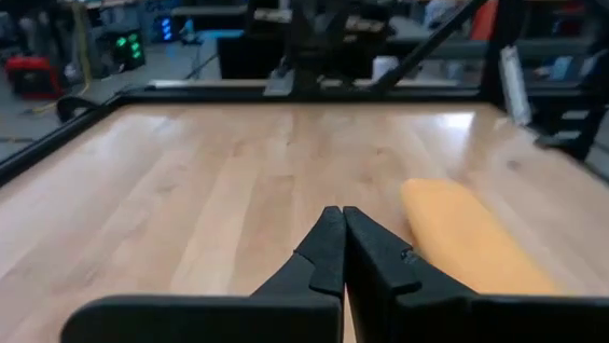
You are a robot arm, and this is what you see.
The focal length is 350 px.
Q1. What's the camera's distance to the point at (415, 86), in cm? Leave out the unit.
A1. 76.4

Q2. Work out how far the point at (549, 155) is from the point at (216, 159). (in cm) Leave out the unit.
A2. 47.3

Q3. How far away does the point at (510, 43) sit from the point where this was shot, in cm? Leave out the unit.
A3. 62.7

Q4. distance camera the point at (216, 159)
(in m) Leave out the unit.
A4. 0.496

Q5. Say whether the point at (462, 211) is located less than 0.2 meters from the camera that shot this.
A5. no

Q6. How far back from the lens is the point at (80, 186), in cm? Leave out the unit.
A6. 44.0

